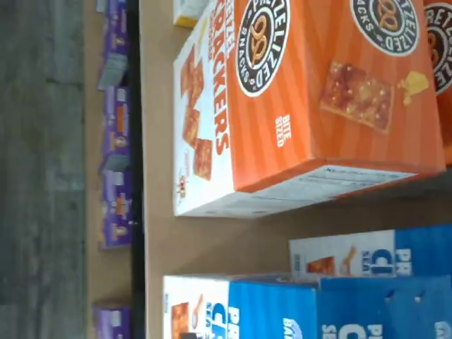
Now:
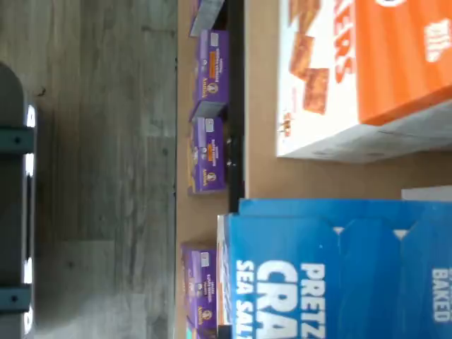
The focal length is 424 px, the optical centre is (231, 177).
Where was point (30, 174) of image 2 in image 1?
out of view
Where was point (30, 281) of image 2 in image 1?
out of view
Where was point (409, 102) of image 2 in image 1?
[268, 177]
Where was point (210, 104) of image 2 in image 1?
[118, 158]
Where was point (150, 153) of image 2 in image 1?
[56, 208]
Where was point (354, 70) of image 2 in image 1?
[229, 146]
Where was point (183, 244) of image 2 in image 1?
[93, 304]
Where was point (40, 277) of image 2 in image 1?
out of view
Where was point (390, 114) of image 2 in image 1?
[257, 185]
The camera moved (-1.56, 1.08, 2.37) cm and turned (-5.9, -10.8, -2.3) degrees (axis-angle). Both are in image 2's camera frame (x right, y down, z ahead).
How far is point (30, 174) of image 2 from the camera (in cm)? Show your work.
Match in image 1: out of view, so can't triangulate
Depth by eye ≈ 68.9 cm
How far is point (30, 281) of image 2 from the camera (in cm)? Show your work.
Match in image 1: out of view, so can't triangulate
Depth by eye ≈ 67.5 cm
